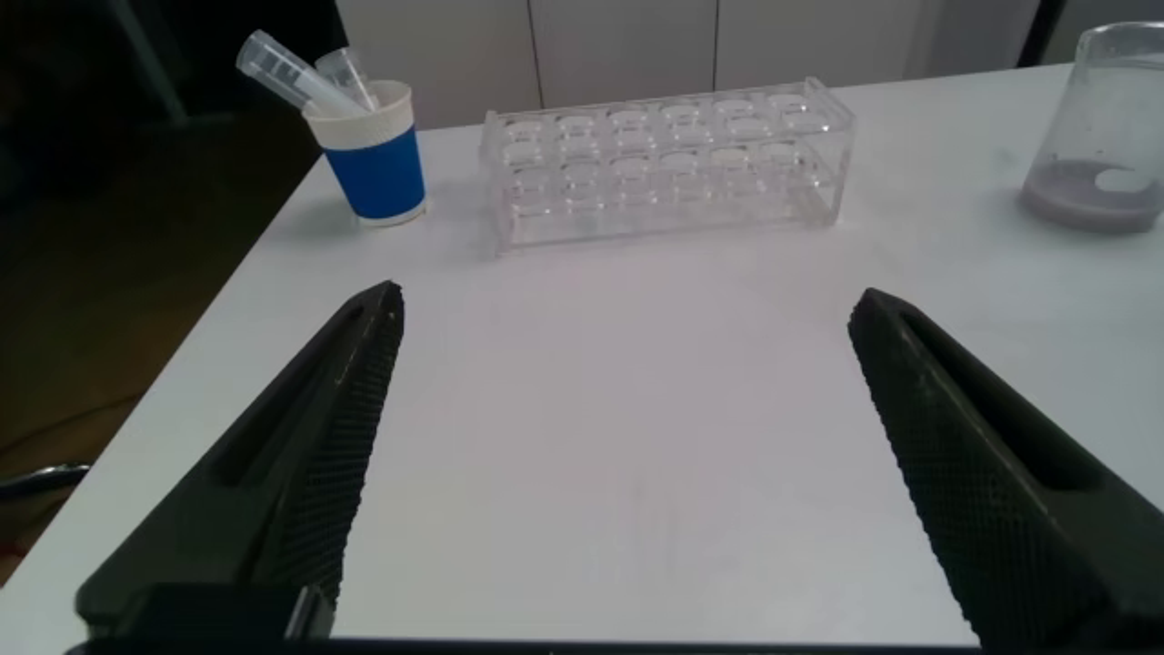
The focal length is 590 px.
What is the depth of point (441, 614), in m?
0.230
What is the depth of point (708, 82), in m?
1.339
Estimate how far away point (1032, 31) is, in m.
1.172
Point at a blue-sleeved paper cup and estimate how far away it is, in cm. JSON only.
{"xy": [370, 142], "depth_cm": 41.6}
